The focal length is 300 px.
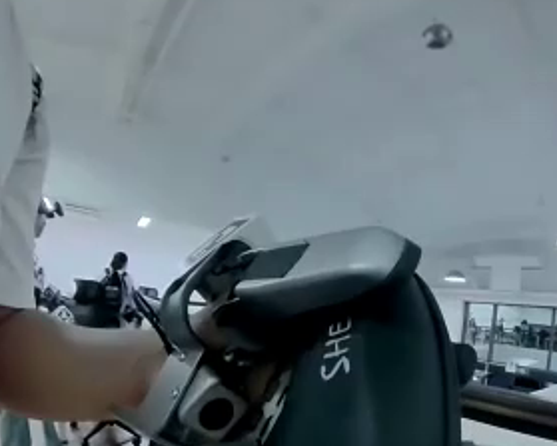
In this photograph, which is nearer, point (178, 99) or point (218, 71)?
point (218, 71)

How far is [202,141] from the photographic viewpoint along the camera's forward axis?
4.421 m

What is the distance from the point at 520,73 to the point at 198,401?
329.5cm

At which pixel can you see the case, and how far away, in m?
(364,437), 0.067 m

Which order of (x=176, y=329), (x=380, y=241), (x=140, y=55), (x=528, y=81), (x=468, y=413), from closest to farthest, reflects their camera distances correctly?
(x=380, y=241), (x=176, y=329), (x=468, y=413), (x=528, y=81), (x=140, y=55)

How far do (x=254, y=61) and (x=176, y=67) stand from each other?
0.840 metres

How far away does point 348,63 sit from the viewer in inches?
111.43

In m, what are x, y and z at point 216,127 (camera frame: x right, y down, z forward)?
(-0.830, -1.265, 4.143)

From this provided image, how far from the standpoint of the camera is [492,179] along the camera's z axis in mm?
3508

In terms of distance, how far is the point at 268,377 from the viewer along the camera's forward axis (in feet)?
0.518

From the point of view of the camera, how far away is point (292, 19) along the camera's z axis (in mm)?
2560

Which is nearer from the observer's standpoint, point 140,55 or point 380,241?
point 380,241

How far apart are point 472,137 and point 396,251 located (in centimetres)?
379.0

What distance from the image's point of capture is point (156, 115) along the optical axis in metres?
4.021

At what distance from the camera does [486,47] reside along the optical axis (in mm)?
2108

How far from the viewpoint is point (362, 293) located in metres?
0.094

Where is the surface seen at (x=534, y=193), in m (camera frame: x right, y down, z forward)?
(3.500, -0.619, 3.341)

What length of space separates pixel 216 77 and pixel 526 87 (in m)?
3.106
